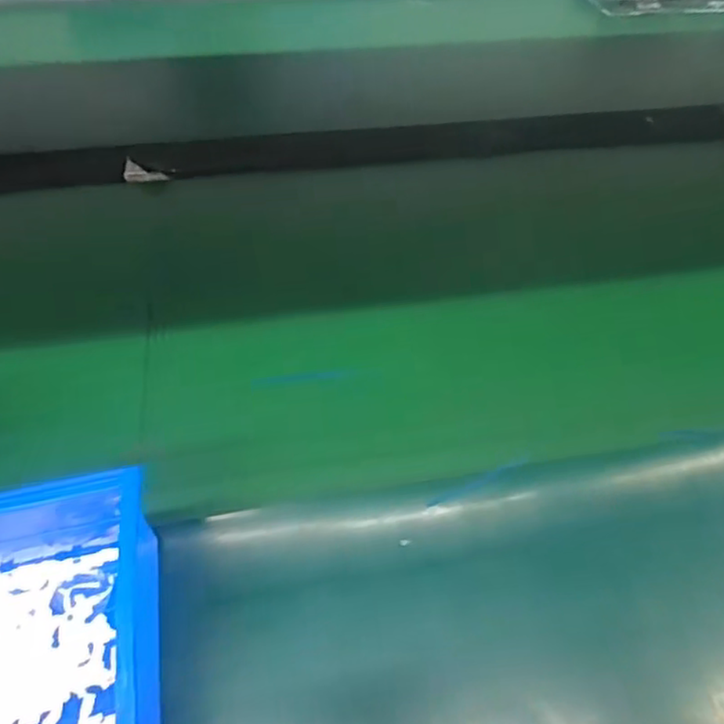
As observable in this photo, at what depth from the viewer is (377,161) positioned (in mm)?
608

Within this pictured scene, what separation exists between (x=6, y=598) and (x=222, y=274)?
0.307 meters

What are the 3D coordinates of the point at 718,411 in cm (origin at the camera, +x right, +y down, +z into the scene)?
(41.8, 5.7, 71.6)

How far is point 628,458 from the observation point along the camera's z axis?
38.0 centimetres

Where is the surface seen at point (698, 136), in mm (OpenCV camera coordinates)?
(330, -221, 575)

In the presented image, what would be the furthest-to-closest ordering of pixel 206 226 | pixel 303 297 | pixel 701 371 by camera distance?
pixel 701 371, pixel 303 297, pixel 206 226

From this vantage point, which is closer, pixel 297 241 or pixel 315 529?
pixel 315 529

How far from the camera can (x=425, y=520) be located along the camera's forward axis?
344 millimetres

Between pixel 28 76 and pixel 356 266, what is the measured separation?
1.383 feet

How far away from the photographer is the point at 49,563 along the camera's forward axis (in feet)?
1.078

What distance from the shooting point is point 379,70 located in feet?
2.667

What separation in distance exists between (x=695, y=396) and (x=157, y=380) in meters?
0.605

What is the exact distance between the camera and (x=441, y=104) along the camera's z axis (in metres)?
0.840

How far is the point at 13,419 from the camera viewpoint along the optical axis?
1.280ft

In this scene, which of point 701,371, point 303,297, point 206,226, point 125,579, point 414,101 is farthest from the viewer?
point 414,101

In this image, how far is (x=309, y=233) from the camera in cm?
59.6

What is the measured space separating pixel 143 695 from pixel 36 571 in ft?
0.272

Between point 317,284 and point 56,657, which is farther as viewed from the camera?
point 317,284

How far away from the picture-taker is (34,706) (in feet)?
0.985

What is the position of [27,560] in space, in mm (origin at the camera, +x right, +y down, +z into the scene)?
(-165, 97, 330)

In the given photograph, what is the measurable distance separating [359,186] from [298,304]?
0.134 meters

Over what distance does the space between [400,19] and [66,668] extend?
77.2cm

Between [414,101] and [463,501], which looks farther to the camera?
[414,101]
